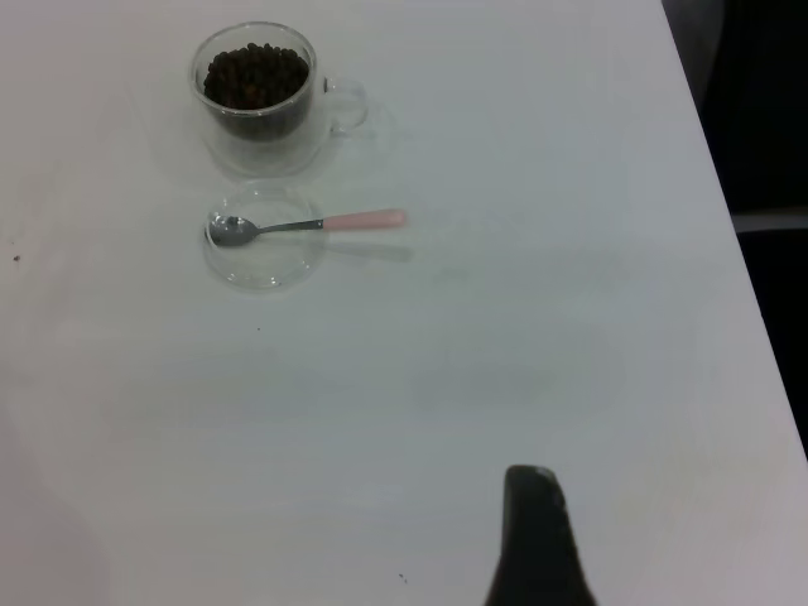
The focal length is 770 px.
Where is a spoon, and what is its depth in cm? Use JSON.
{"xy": [229, 230], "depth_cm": 55.3}
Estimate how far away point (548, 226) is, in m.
0.56
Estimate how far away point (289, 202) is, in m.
0.57
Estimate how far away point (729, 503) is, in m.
0.46
